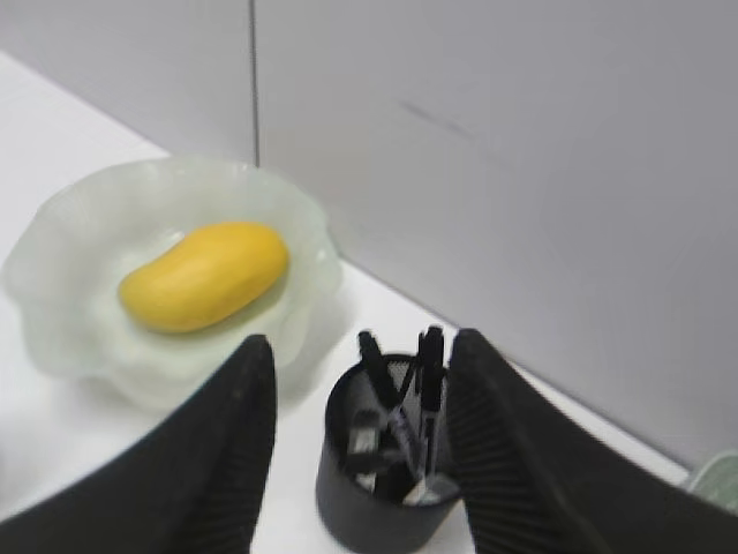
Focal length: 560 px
What distance separates the holder seen at (386, 468) from the camera? A rough figure will do. Roughly 26 cm.
please estimate depth for the spot at pixel (609, 89)
A rough figure will do. Roughly 27 cm.
Out of the spot at pixel (398, 326) and the spot at pixel (707, 384), which one is the farther away? The spot at pixel (398, 326).
